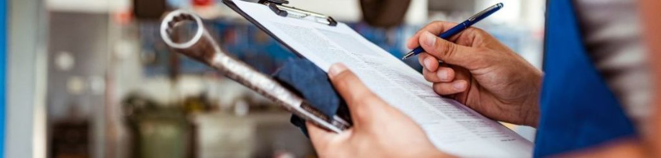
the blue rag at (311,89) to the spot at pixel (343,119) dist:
1.8in.
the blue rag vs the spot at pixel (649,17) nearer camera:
The spot at pixel (649,17).
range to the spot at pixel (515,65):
55.7in.
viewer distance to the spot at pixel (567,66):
40.0in.
